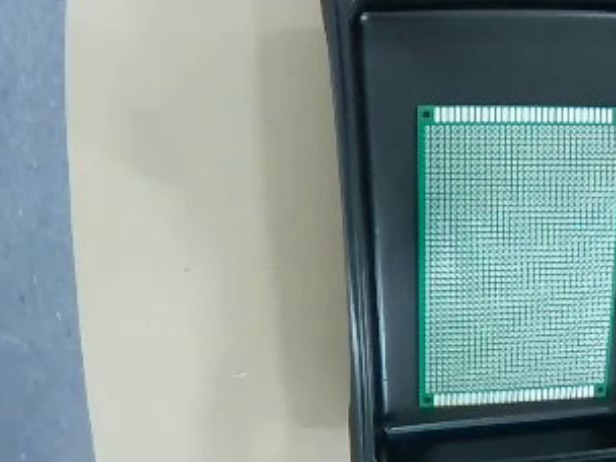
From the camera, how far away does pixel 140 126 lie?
26.3 cm

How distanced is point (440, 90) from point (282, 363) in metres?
0.12

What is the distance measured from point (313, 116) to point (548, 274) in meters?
0.11

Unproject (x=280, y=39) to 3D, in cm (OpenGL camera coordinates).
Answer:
(-1.0, 6.8, -25.5)

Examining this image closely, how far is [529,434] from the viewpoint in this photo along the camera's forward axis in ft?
0.90

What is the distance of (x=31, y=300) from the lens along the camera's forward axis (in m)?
1.21

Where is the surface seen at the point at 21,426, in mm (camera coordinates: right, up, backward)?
(-549, -354, -1275)

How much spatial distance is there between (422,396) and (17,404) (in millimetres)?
1172

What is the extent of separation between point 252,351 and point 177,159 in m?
0.08

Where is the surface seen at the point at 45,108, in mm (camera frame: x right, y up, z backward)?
(-428, 205, -1134)

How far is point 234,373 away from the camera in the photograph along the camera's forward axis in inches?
11.24

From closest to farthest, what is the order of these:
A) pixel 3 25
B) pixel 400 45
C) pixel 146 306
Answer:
pixel 400 45 < pixel 146 306 < pixel 3 25

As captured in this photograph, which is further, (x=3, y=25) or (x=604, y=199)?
(x=3, y=25)

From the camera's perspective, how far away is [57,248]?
1190 mm

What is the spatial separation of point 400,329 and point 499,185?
0.07 m

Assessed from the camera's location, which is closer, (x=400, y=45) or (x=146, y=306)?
(x=400, y=45)

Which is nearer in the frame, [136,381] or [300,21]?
[300,21]

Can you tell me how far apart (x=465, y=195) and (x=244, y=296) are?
0.300ft

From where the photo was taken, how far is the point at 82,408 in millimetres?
1260

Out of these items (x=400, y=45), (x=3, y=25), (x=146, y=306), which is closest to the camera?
(x=400, y=45)

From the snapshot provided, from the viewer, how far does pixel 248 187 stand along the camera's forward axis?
268 millimetres

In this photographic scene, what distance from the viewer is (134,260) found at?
275 millimetres

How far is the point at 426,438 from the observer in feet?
0.92
